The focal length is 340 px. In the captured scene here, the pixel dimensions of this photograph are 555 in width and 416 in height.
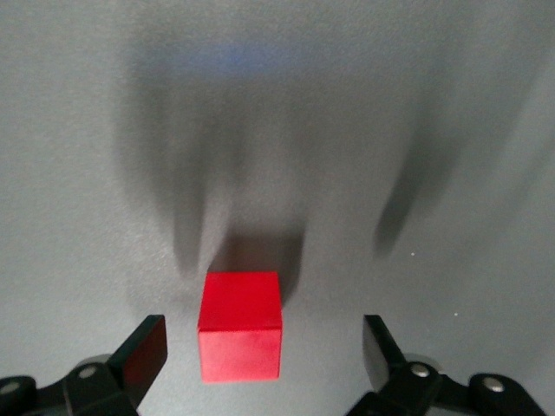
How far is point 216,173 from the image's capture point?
0.137m

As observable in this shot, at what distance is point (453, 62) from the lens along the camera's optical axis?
12.4cm

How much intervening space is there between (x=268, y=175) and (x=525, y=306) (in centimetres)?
16.8

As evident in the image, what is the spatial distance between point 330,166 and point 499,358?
6.99 inches

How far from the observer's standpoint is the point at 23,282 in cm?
15.3

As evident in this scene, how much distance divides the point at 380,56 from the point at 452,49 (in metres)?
0.027

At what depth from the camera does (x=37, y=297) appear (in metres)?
0.158

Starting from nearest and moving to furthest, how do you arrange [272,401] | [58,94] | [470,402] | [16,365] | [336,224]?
[470,402], [58,94], [336,224], [16,365], [272,401]

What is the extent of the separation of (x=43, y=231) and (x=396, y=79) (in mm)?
157

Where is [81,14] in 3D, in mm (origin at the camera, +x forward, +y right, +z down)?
(107, -64, -63)

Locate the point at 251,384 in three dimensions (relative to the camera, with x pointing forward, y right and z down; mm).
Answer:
(202, -17, 106)

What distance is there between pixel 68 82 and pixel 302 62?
0.082 meters

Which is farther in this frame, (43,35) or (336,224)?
(336,224)

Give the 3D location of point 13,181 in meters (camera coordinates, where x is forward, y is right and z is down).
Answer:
(0.131, -0.105, -0.011)

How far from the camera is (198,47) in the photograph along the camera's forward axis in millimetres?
114

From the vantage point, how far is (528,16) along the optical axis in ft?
0.388

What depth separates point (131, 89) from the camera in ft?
0.391

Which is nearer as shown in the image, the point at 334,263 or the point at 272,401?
the point at 334,263

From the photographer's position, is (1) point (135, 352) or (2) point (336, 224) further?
(2) point (336, 224)

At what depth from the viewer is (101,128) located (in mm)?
124

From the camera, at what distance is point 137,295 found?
0.163 metres

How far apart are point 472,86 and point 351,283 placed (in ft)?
0.336

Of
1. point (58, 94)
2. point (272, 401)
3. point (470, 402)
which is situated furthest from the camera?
point (272, 401)
